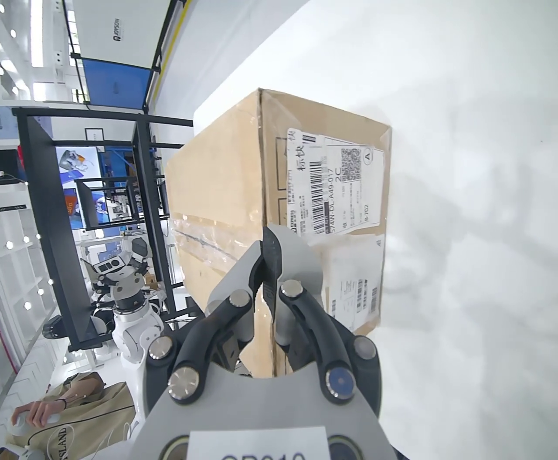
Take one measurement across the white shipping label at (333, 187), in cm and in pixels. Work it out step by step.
Physical size ≈ 7.7 cm
Endpoints: (330, 234), (337, 139)
Size in the image = √((337 - 330)² + (234 - 139)²) = 95 px
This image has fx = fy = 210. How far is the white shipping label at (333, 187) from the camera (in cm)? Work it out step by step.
Depth = focal length × physical size / size in the image = 210 × 7.7 / 95 = 17.0 cm
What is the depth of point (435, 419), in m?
0.217
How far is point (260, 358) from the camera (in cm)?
16.0
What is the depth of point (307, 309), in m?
0.076
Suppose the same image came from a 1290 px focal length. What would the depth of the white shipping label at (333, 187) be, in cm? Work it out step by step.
Depth = focal length × physical size / size in the image = 1290 × 7.7 / 95 = 104.6 cm
